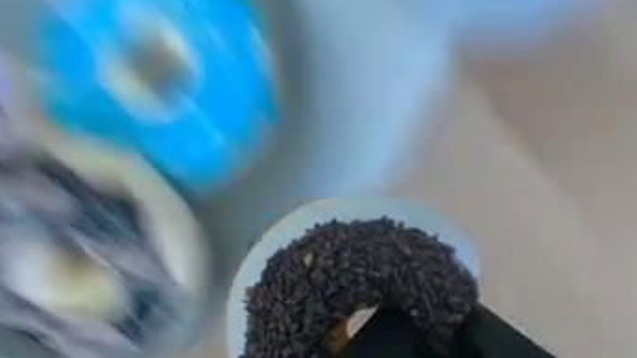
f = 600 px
Q1. Does the gap between the lens and the surface at (6, 187) exceed 10in?
A1. no

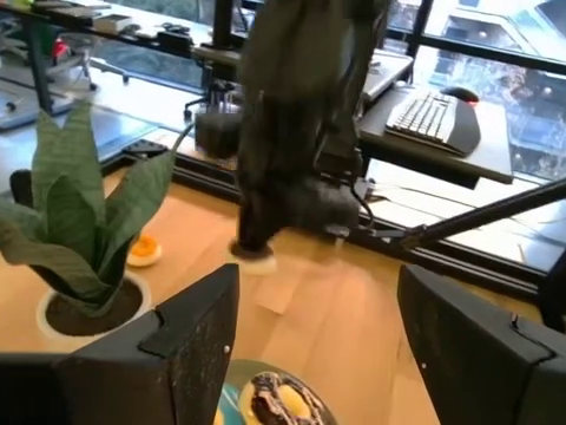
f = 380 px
Q2. Does the gap between the lens and the surface at (212, 175) exceed 11in?
A2. yes

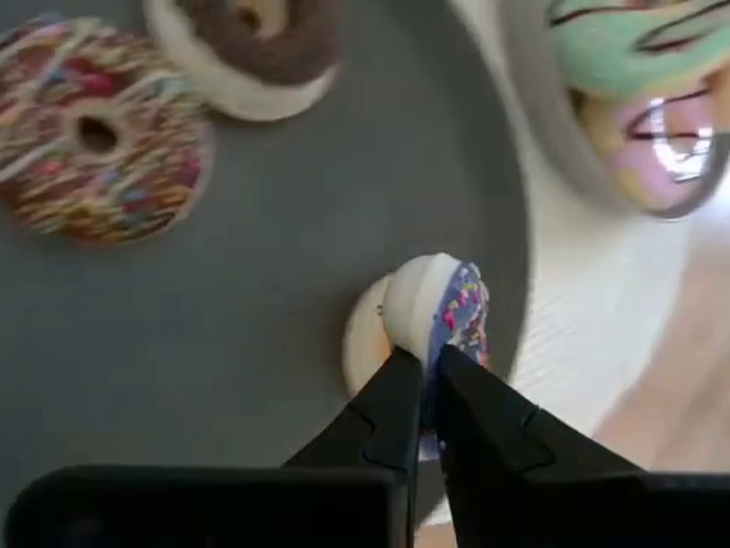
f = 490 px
Q3. Does the gap between the lens and the surface at (691, 416) exceed 17in?
A3. no

